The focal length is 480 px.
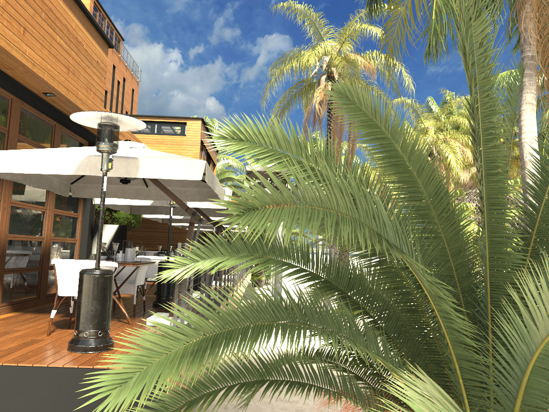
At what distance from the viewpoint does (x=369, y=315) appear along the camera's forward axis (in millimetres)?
3616

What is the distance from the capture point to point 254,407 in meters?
8.58

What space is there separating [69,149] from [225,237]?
34.0 meters

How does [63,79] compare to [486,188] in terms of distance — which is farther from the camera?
[63,79]

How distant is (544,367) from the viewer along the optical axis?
2.49 metres

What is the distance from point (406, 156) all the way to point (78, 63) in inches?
243

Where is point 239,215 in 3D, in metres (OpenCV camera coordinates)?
(-0.14, 0.08, 1.94)

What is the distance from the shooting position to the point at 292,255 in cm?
386

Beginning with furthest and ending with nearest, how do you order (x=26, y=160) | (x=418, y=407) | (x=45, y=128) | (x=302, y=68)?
(x=302, y=68) → (x=45, y=128) → (x=26, y=160) → (x=418, y=407)

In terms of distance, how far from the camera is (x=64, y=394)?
370cm

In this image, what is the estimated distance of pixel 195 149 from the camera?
22.4 m

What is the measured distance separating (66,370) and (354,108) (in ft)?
10.7

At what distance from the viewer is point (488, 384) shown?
9.83 feet

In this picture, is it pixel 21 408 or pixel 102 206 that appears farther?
pixel 102 206

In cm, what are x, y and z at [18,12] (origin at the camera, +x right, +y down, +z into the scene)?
(-323, -232, 599)

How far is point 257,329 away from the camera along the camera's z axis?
2665mm

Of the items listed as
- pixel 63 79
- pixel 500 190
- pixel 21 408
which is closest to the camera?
pixel 500 190

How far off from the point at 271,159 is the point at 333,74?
17.3 m

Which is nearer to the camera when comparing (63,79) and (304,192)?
(304,192)

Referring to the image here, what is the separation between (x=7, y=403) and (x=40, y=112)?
14.9 ft

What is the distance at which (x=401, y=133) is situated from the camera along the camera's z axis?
403 cm

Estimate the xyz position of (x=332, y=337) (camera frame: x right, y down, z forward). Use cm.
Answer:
(34, 82, 277)

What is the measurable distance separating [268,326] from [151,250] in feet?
63.6
